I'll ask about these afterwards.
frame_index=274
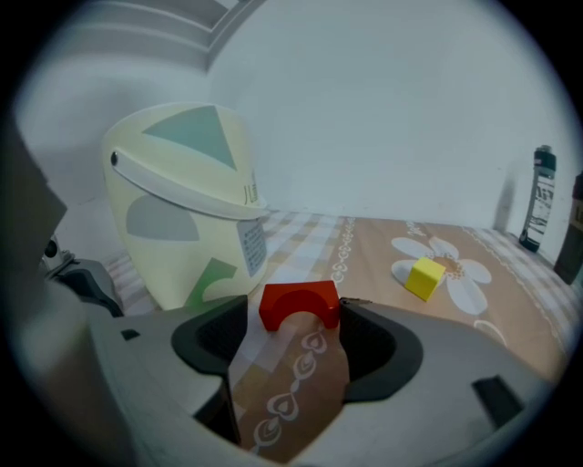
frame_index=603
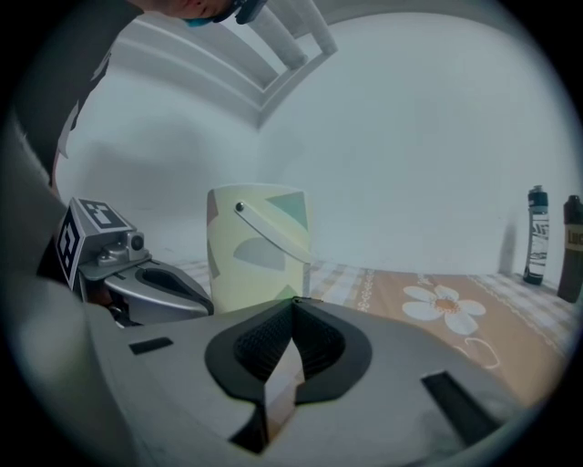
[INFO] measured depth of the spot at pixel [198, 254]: 0.479 m
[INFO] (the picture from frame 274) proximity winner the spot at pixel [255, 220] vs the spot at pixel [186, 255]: The spot at pixel [186, 255]
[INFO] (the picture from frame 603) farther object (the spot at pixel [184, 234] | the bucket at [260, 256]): The spot at pixel [184, 234]
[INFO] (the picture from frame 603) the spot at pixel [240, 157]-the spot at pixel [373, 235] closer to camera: The spot at pixel [373, 235]
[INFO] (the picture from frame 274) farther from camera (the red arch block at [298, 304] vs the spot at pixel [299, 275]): The spot at pixel [299, 275]
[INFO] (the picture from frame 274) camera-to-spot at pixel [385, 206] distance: 0.318 m
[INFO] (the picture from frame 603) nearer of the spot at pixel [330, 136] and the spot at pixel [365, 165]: The spot at pixel [365, 165]
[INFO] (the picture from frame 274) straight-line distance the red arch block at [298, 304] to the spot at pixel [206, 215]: 0.106 m
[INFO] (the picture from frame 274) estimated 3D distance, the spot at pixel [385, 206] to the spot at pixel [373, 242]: 0.161 m
